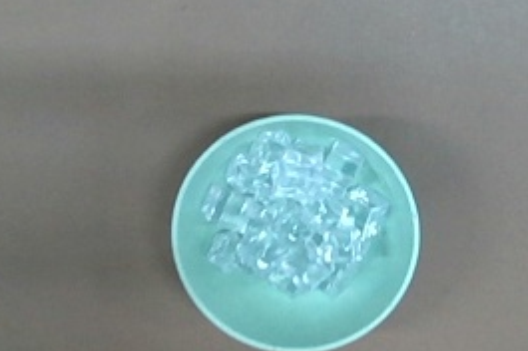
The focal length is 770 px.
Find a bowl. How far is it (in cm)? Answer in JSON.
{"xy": [246, 308], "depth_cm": 44.0}
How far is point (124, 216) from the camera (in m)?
0.47
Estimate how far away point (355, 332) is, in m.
0.43
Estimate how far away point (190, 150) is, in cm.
45.8
